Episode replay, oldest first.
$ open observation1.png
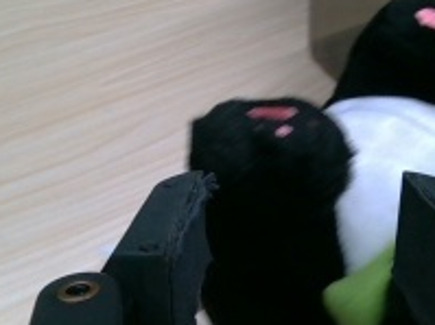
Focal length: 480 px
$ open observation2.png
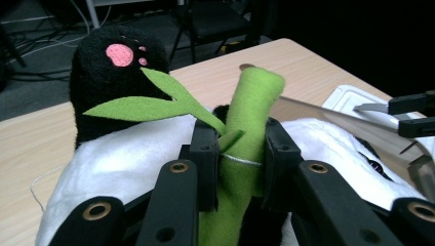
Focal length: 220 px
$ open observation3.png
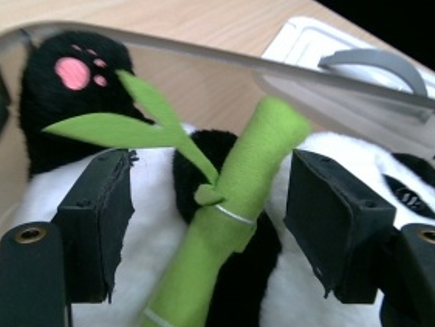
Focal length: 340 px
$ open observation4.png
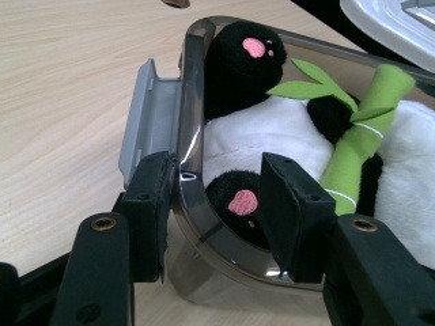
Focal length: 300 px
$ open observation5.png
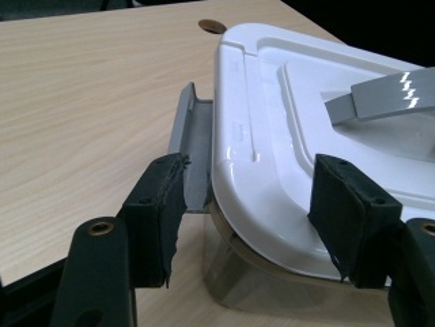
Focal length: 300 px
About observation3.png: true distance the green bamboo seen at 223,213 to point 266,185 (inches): 0.7
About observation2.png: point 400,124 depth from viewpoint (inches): 10.5
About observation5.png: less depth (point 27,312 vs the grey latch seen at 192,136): point 27,312
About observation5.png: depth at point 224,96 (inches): 6.2
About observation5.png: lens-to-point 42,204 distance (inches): 9.3
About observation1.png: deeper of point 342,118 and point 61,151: point 61,151
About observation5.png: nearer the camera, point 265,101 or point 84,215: point 265,101
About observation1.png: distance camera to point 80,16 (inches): 15.8
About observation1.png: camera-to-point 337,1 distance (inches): 11.8
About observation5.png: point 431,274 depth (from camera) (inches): 2.1
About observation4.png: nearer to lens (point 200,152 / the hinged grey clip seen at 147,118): point 200,152
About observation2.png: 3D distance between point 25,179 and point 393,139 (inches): 21.1
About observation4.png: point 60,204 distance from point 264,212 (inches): 7.0
